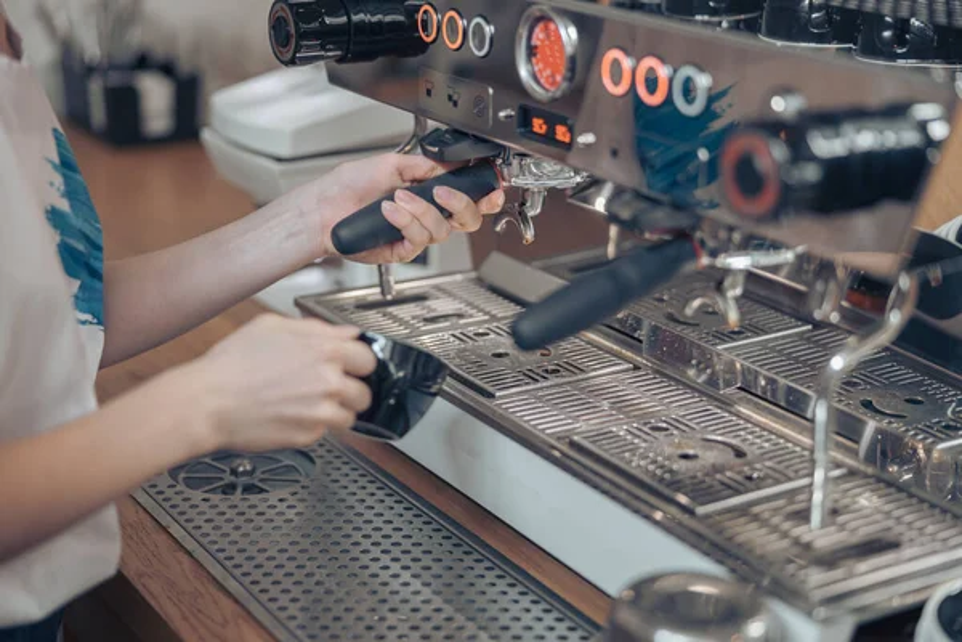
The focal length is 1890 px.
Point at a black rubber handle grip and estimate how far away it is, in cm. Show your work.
Position in the image: (600, 294)
Edge pixels: (515, 339), (693, 244)
Size in the image = sqrt((693 - 515)^2 + (339 - 244)^2) = 202 px
True size ≈ 11.9 cm
Depth = focal length * true size / size in the image = 1890 * 11.9 / 202 = 111.3 cm
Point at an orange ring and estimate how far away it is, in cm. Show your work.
Position in the image: (768, 174)
Edge pixels: (741, 134), (759, 217)
Size in the image = sqrt((759 - 741)^2 + (217 - 134)^2) = 85 px
True size ≈ 4.6 cm
Depth = focal length * true size / size in the image = 1890 * 4.6 / 85 = 102.3 cm
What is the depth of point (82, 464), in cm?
112.8
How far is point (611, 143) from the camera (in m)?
1.165
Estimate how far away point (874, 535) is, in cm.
117.1
